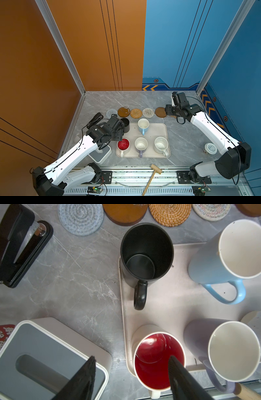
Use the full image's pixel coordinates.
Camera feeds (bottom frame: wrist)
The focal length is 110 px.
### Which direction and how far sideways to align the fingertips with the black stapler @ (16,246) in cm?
left: 22.2 cm

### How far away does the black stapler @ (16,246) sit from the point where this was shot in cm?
roughly 21.3 cm

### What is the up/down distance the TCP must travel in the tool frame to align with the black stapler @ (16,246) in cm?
up: 7.9 cm

